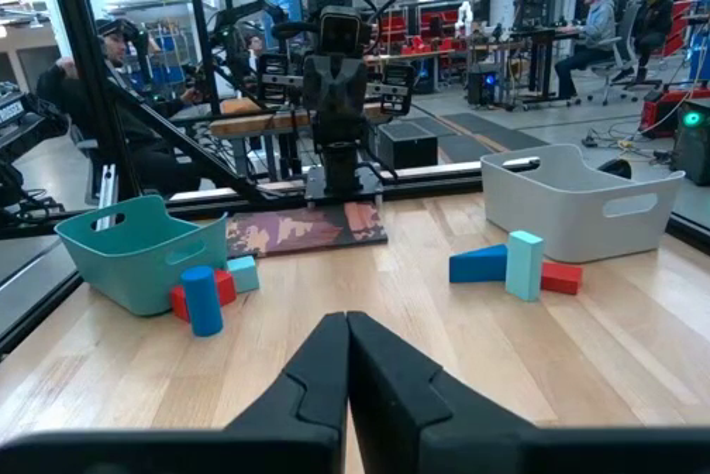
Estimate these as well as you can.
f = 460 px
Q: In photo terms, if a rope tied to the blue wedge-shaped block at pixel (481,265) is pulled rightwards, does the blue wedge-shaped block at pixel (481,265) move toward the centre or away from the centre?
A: away from the centre
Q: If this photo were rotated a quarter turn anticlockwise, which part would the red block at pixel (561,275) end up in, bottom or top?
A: top
